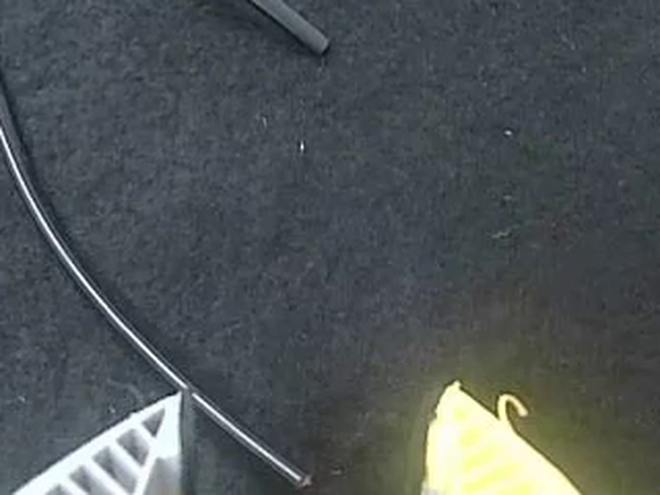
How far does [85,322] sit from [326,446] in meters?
0.049

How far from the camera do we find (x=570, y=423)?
0.583ft

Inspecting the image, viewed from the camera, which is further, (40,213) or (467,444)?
(40,213)

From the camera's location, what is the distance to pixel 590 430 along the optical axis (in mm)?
178

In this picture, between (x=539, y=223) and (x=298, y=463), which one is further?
(x=539, y=223)

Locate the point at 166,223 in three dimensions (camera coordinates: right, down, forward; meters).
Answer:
(-0.031, -0.005, 0.177)

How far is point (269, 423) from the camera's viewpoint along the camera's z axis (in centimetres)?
16.7

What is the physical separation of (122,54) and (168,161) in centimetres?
2.6

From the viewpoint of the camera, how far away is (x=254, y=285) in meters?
0.176

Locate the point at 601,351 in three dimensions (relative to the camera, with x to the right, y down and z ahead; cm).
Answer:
(5.2, 2.0, 18.4)

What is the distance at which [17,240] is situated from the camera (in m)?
0.170

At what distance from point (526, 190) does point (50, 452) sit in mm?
106

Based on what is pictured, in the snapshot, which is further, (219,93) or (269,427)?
(219,93)

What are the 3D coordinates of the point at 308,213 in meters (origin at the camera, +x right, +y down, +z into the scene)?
(-0.004, -0.007, 0.184)

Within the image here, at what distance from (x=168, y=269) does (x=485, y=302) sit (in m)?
0.062

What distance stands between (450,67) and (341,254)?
0.166 feet

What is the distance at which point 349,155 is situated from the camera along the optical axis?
7.50 inches

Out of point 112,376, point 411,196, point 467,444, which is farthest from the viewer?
point 411,196

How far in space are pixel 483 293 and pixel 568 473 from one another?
3.7 centimetres

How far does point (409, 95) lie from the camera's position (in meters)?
0.198

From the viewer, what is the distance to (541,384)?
179 millimetres

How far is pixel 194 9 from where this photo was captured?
0.197 m

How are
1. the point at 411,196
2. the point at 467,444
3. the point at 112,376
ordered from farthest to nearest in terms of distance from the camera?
the point at 411,196
the point at 112,376
the point at 467,444
